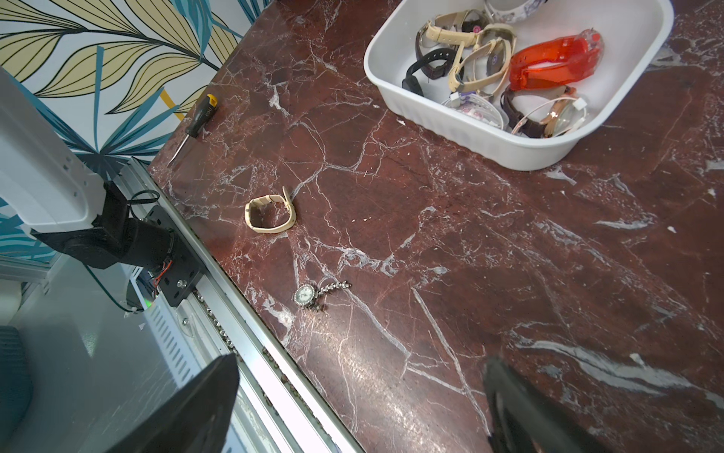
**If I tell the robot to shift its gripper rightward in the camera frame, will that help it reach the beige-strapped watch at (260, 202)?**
no

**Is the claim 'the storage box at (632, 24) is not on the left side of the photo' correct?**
yes

